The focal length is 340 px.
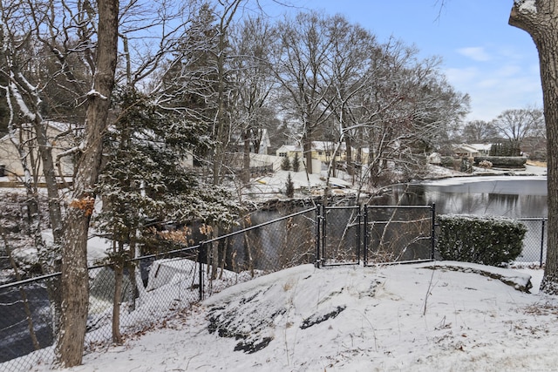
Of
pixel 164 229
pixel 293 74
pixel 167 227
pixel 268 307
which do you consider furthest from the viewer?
pixel 293 74

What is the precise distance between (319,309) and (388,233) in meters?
9.01

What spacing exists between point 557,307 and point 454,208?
15131 millimetres

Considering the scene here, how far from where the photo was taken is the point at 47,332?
7.78 metres

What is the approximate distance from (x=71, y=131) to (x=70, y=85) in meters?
3.64

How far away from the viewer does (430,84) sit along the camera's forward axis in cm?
2495

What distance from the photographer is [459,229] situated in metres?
5.86

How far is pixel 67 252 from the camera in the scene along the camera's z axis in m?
3.71

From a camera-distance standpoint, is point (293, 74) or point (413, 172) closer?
point (413, 172)

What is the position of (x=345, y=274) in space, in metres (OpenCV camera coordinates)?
(0.87, 1.16, 4.44)

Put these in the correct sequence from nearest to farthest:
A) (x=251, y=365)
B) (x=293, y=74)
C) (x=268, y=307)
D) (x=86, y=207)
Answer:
(x=251, y=365) → (x=86, y=207) → (x=268, y=307) → (x=293, y=74)

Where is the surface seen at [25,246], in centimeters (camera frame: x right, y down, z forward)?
(-597, 142, 805)

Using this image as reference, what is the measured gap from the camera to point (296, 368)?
106 inches

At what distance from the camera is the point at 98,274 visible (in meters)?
8.68

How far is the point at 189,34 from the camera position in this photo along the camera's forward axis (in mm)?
8062

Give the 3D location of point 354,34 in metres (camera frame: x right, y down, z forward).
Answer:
(4.15, -8.36, 18.83)

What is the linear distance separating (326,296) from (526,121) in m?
83.6

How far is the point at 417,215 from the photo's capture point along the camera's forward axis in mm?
10445

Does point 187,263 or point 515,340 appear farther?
point 187,263

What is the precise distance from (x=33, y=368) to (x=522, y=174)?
5316 cm

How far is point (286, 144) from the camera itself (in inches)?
1886

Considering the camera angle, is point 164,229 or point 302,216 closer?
point 164,229

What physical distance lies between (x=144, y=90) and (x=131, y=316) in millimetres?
5820
